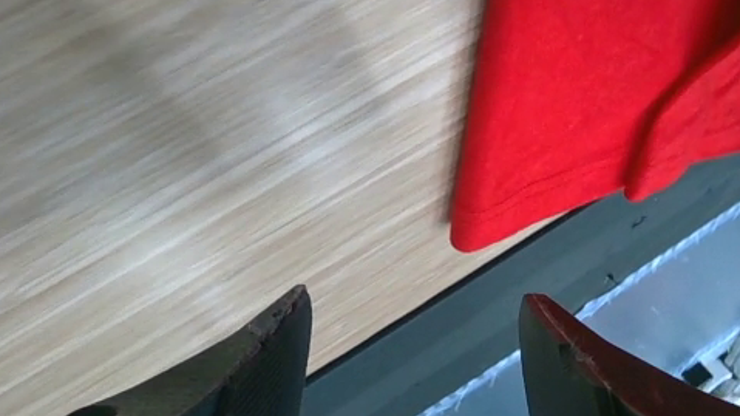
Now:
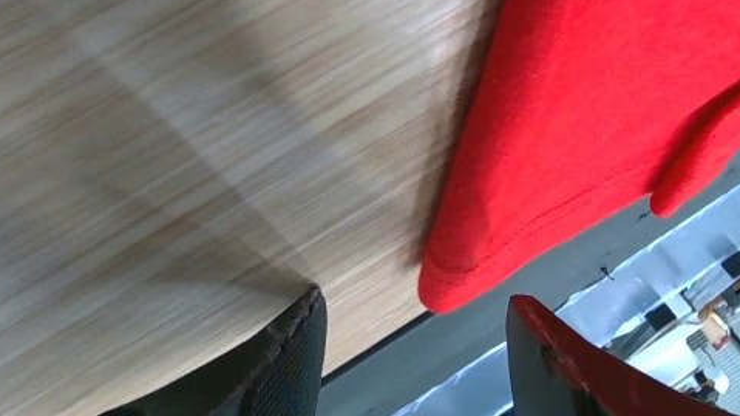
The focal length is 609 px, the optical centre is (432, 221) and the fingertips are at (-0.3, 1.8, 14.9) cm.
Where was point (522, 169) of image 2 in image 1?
[510, 131]
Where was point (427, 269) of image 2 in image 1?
[455, 216]
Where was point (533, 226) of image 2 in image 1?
[530, 190]
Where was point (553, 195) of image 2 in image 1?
[541, 166]
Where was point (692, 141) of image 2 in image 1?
[643, 138]
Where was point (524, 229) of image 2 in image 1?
[522, 190]
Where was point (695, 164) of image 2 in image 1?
[650, 155]
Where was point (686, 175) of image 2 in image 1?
[646, 165]
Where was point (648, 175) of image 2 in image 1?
[617, 169]
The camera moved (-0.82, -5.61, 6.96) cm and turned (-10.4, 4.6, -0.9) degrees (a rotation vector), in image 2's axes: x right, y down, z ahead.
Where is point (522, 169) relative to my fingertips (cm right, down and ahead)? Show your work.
Match in image 1: (510, 131)
Lens distortion: small
With the camera's turn undone = (510, 131) rotated by (10.4, -4.6, 0.9) degrees = (465, 16)
Shift in y = 16 - 169 = -153 px
Pixels from centre = 16 - 221 = -205 px
Depth = (focal length · move down - pixels from centre · move ahead) / shift = (609 · (-5.61) - (-205) · 6.96) / (-153) = (-3416.49 - (-1426.8)) / (-153) = -1989.69 / (-153) = 13.0 cm
Right of the camera = (x - centre x) · depth / focal length = (522 - 432) · 13.0 / 609 = 1.9 cm
Down from the camera = (y - centre y) · depth / focal length = (169 - 221) · 13.0 / 609 = -1.1 cm
Offset = (right, down, depth) - fingertips = (1.9, -1.1, 13.0) - (-0.3, 1.8, 14.9) = (2.2, -2.9, -1.9) cm
Between the fingers? no
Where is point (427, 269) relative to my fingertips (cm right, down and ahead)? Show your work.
Match in image 1: (455, 216)
Lens distortion: small
With the camera's turn undone = (455, 216) rotated by (10.4, -4.6, 0.9) degrees = (407, 104)
Shift in y = 104 - 269 = -165 px
Pixels from centre = 104 - 221 = -117 px
Depth = (focal length · move down - pixels from centre · move ahead) / shift = (609 · (-5.61) - (-117) · 6.96) / (-165) = (-3416.49 - (-814.32)) / (-165) = -2602.17 / (-165) = 15.8 cm
Right of the camera = (x - centre x) · depth / focal length = (427 - 432) · 15.8 / 609 = -0.1 cm
Down from the camera = (y - centre y) · depth / focal length = (269 - 221) · 15.8 / 609 = 1.2 cm
Offset = (right, down, depth) - fingertips = (-0.1, 1.2, 15.8) - (-0.3, 1.8, 14.9) = (0.2, -0.6, 0.9) cm
Between the fingers? maybe
